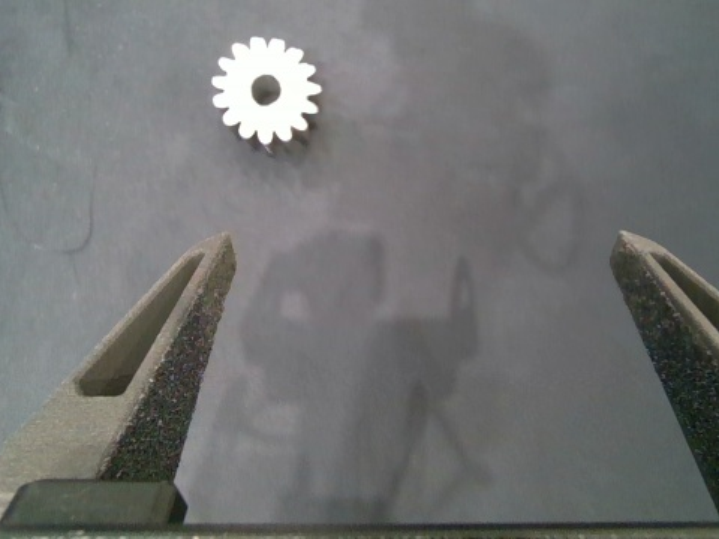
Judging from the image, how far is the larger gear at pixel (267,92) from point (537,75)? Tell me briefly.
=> The distance from the larger gear at pixel (267,92) to point (537,75) is 15.2 cm.
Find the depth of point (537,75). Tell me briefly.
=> Along the camera's viewing axis, point (537,75) is 27.3 cm out.
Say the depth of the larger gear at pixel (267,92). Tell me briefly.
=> In camera coordinates, the larger gear at pixel (267,92) has a depth of 25.1 cm.
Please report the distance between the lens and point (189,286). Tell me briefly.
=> The camera sees point (189,286) at a depth of 10.6 cm.
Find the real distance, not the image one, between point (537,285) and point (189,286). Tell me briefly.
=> In the real scene, point (537,285) and point (189,286) are separated by 22.7 cm, point to point.
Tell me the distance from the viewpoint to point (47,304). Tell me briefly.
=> The range from the camera to point (47,304) is 26.6 cm.
